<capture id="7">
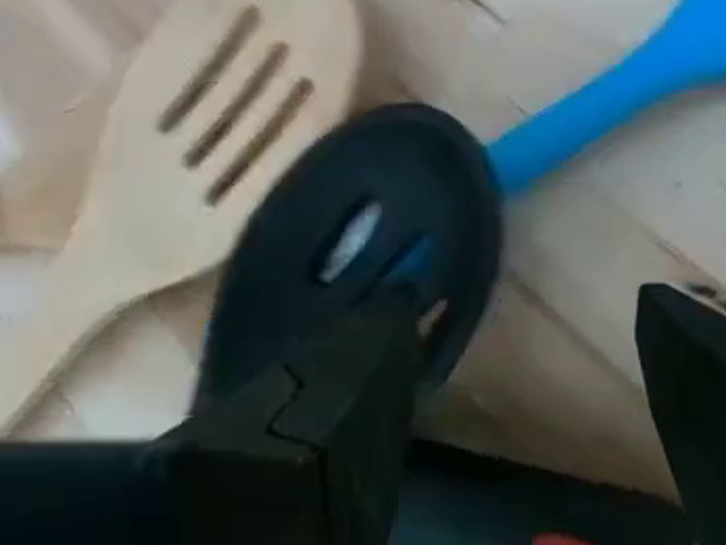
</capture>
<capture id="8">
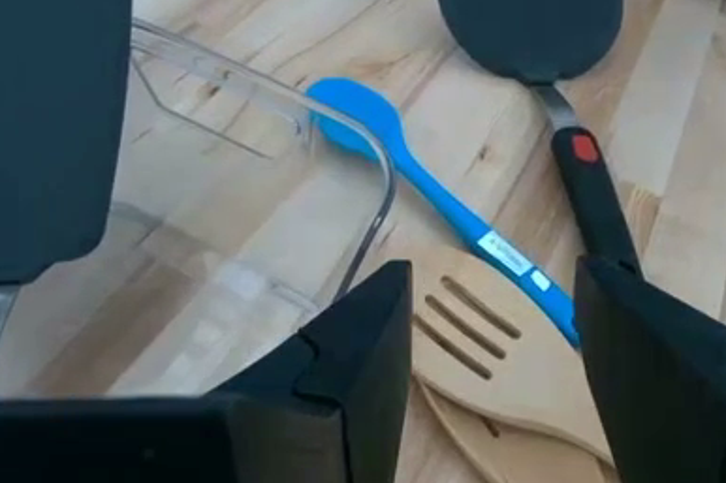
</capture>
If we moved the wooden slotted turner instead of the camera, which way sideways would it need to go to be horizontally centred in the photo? Left
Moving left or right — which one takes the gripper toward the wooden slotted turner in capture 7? Left
